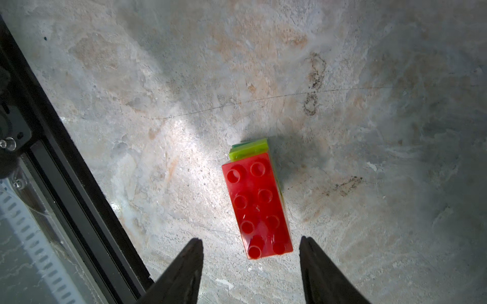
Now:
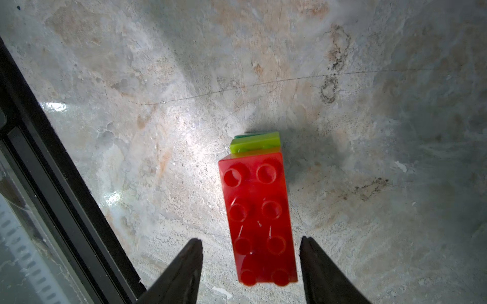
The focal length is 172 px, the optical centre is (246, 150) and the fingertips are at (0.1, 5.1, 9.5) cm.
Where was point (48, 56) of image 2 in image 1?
[70, 79]
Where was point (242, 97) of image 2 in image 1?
[239, 111]
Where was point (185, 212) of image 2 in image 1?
[191, 212]
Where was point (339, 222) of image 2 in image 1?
[324, 215]
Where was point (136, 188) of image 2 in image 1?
[147, 192]
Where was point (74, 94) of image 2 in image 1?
[92, 111]
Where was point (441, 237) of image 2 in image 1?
[408, 225]
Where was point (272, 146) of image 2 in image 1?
[262, 149]
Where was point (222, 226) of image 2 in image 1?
[223, 222]
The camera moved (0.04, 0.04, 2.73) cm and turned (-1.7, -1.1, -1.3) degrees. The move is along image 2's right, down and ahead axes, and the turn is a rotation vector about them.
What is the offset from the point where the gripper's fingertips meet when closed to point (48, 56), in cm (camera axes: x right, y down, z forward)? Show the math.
Match in image 1: (70, 79)
Lens distortion: small
Corrected for the turn = (70, 79) rotated by (1.7, 1.1, 1.3) degrees = (76, 70)
Disparity in x = 76 − 48 = 28 px
Pixels from centre = 76 − 246 = -170 px
Depth = (focal length × move right − pixels from centre × move ahead) / disparity = (172 × 0.04 − (-170) × 2.73) / 28 = (6.88 − (-464.1)) / 28 = 470.98 / 28 = 16.8 cm
Right of the camera ≈ -19.5 cm
Down from the camera ≈ -8.6 cm
Offset = (right, down, depth) − fingertips = (-19.5, -8.6, 16.8) − (0.1, 5.1, 9.5) = (-19.6, -13.7, 7.3) cm
Is that point where the fingertips would close? no
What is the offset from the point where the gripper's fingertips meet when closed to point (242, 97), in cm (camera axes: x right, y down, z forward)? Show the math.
Match in image 1: (239, 111)
Lens distortion: small
Corrected for the turn = (239, 111) rotated by (1.7, 1.1, 1.3) degrees = (243, 106)
Disparity in y = 106 − 97 = 9 px, too small to triangulate
Depth by eye ≈ 14.9 cm
Right of the camera ≈ -0.3 cm
Down from the camera ≈ -4.3 cm
Offset = (right, down, depth) − fingertips = (-0.3, -4.3, 14.9) − (0.1, 5.1, 9.5) = (-0.4, -9.4, 5.4) cm
Is that point where the fingertips would close? no
